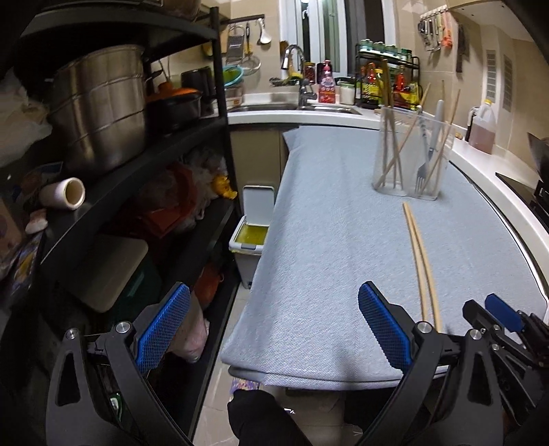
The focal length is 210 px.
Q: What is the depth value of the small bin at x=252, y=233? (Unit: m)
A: About 0.994 metres.
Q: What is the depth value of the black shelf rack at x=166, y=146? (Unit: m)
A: About 0.463 metres.
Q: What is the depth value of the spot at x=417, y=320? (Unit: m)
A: About 0.154 metres.
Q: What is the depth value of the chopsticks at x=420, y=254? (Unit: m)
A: About 0.223 metres.
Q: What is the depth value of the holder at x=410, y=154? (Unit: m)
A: About 0.291 metres.
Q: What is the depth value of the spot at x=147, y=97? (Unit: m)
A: About 0.491 metres.
